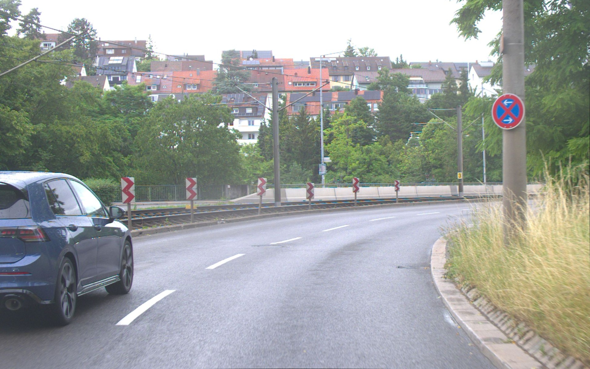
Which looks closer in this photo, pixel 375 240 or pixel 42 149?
pixel 375 240

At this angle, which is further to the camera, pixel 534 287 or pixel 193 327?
pixel 193 327

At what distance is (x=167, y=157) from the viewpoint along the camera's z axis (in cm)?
6851

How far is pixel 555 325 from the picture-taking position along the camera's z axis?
8.00 meters

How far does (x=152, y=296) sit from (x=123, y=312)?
120 cm

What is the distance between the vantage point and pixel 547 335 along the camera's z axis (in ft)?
26.6

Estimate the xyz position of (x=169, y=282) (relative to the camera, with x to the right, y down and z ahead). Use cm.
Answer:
(-164, 134, 1400)

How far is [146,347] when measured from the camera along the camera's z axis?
29.2 ft

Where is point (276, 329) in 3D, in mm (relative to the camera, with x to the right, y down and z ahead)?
(-153, 1374, 9797)

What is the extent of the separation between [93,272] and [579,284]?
501 cm

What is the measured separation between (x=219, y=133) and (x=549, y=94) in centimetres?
4660

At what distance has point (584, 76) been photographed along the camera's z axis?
26.7 metres

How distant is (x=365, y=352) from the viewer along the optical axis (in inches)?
343

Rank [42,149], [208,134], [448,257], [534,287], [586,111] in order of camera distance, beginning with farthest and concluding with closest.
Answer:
[208,134], [42,149], [586,111], [448,257], [534,287]

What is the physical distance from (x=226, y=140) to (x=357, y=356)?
205ft

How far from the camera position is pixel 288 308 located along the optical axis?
11455 millimetres

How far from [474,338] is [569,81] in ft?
61.2

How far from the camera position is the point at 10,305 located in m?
8.68

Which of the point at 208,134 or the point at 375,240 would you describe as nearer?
the point at 375,240

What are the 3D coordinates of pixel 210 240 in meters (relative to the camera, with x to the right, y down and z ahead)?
(-1.78, 1.28, 22.62)

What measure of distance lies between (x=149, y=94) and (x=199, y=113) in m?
9.53

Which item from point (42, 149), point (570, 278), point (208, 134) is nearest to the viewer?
point (570, 278)

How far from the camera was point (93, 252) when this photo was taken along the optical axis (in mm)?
10700
